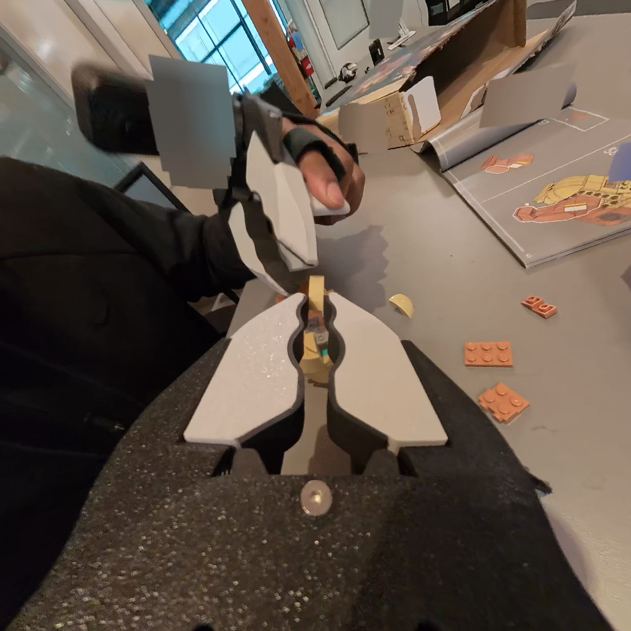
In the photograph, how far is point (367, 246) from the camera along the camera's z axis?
1.004 feet

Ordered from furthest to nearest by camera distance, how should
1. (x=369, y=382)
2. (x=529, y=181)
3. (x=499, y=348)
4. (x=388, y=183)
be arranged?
1. (x=388, y=183)
2. (x=529, y=181)
3. (x=499, y=348)
4. (x=369, y=382)

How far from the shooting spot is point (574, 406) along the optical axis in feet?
0.42

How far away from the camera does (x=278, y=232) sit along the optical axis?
5.60 inches

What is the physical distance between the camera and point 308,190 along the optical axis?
0.16 meters

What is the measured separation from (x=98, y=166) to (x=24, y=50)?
688 mm

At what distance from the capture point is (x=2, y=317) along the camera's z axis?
0.22 metres

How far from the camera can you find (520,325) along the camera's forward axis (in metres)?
0.17

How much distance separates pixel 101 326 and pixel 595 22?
73.4 centimetres

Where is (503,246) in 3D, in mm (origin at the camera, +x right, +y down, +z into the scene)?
(149, -55, 210)

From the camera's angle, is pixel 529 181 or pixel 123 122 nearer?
pixel 123 122

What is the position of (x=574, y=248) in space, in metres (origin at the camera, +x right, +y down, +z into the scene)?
(0.172, -0.044, 0.176)

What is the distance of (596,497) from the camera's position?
0.354ft

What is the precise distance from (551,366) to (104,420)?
35.8cm

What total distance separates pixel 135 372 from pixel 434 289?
1.056ft

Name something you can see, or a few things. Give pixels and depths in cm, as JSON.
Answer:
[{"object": "open instruction booklet", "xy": [546, 204], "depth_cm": 20.9}, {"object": "tan dome", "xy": [403, 305], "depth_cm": 21.0}]

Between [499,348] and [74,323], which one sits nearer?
[499,348]

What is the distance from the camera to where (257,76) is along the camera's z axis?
15.910 feet
